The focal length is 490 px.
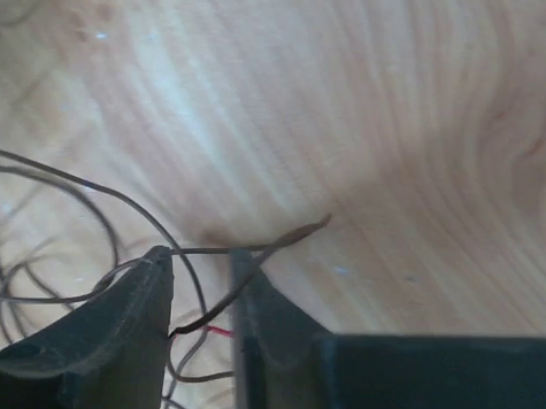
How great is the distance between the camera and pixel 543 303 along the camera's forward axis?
14.3 cm

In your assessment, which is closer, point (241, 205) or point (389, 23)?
point (389, 23)

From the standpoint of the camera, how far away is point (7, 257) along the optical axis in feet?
0.606

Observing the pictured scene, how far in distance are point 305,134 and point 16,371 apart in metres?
0.115

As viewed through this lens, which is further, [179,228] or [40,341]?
[179,228]

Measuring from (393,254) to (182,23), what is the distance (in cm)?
9.3

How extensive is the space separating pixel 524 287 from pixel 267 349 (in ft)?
0.324

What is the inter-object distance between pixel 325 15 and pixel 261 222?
0.063m

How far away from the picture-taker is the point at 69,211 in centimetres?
17.2

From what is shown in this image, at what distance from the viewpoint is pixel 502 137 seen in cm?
13.4

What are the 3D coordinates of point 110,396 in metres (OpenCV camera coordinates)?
(-0.022, 0.026, 0.064)

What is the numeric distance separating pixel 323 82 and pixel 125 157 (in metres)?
0.069

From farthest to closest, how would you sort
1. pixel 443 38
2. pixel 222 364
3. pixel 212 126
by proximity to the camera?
pixel 222 364 → pixel 212 126 → pixel 443 38

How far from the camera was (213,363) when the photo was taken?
0.572ft

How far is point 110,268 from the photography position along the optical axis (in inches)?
6.85

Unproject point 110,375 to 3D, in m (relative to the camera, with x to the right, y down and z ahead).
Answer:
(-0.022, 0.023, 0.064)

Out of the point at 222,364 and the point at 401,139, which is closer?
the point at 401,139

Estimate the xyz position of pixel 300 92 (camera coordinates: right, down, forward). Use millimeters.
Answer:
(7, -32, 142)

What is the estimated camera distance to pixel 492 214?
0.458 feet

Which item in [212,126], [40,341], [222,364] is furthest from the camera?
[222,364]

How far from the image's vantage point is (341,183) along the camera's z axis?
0.481 feet

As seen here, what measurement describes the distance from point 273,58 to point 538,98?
0.069 m

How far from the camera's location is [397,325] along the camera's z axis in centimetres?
15.4
